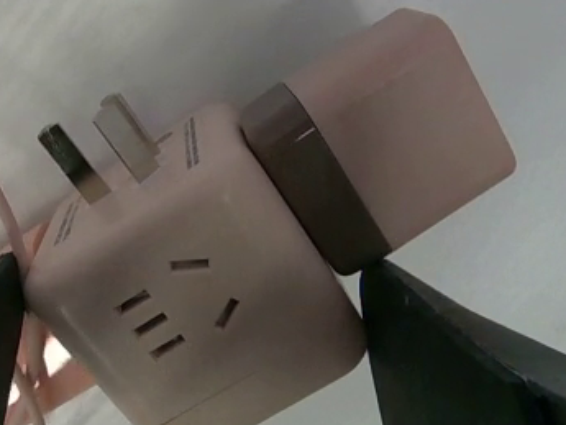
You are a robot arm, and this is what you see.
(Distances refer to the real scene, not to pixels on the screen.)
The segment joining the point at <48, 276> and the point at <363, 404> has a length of 12.9 cm.
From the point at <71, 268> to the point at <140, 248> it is 1.4 cm.
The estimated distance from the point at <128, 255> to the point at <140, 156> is 2.5 cm.
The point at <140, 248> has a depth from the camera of 12.2 cm.
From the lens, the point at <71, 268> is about 12.2 cm away.
